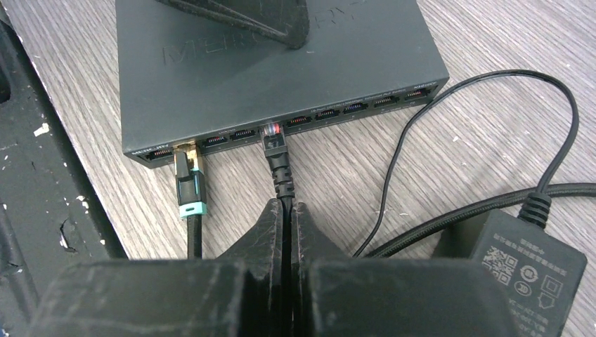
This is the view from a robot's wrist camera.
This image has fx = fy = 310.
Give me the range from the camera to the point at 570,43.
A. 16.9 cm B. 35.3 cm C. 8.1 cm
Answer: A.
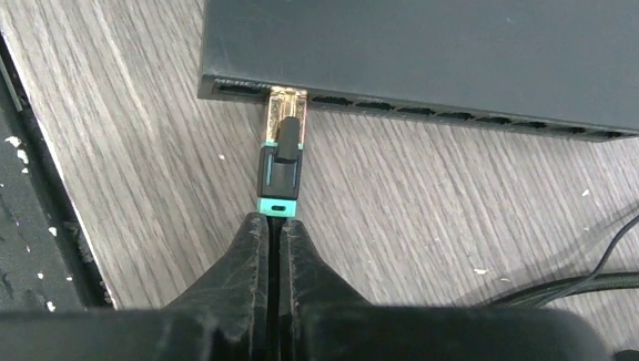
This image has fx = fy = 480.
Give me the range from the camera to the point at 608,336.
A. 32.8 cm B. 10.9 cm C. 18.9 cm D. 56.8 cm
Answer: C.
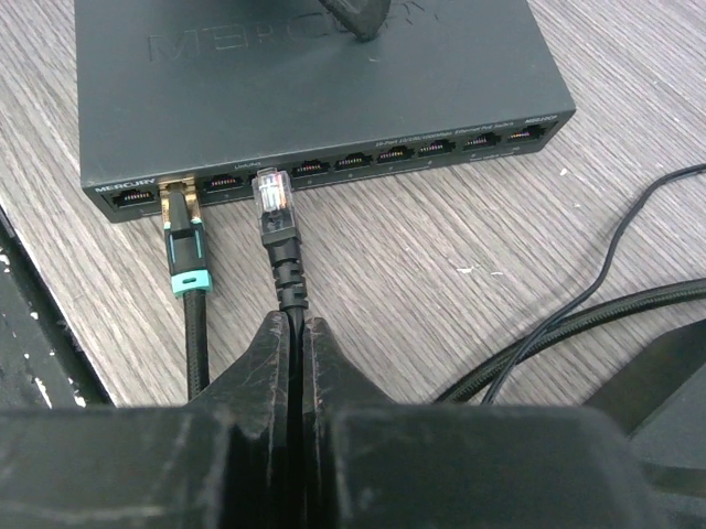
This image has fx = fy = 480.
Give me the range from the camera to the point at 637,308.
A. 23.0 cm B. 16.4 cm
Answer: B.
